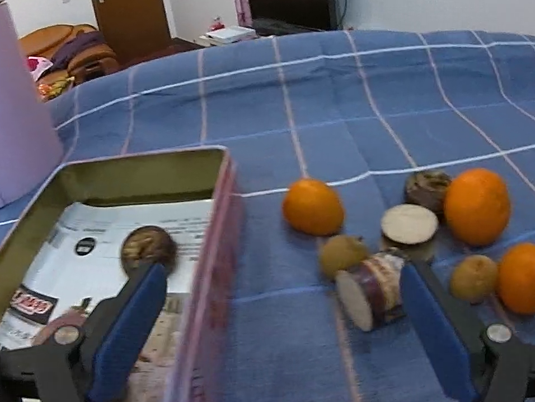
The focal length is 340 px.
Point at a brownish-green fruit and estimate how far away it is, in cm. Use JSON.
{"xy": [345, 250], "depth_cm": 17.4}
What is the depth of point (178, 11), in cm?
360.2
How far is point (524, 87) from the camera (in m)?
0.348
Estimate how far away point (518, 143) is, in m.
0.266
